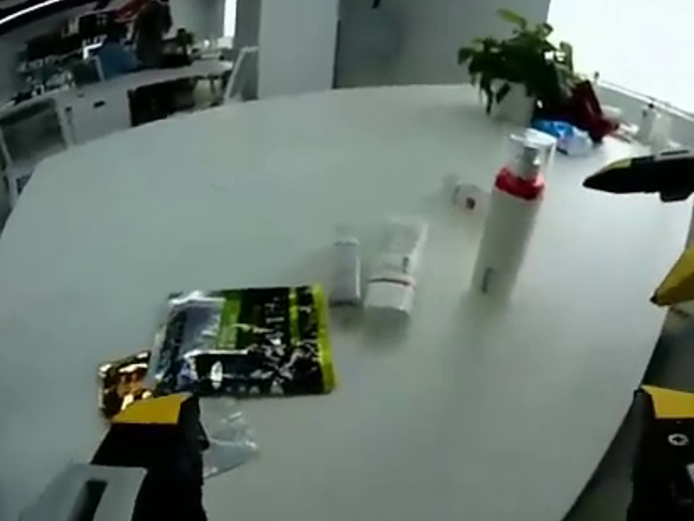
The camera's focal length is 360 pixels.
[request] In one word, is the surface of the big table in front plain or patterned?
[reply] Plain
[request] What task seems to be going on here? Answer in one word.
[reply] Tidying
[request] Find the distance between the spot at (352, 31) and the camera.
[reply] Close to 3.126 m.
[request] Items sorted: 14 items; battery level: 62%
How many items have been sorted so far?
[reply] 14 items
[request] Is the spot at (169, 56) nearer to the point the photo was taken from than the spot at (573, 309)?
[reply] no
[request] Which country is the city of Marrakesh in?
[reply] Morocco
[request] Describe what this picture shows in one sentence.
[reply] Black and yellow gripper parts surround a large white table holding a shiny packet, some tubes, a pump bottle and a potted plant, with a cluttered room behind.
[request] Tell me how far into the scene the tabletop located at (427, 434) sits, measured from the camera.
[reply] Roughly 0.225 m.
